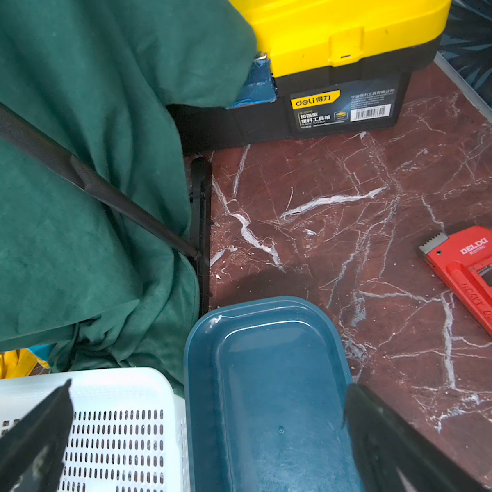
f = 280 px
I need to move sideways to line up with the blue tray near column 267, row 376, and the move is 6.9 cm to the right.
Along where the gripper points, the separation between its tips and the blue tray is 16.3 cm.
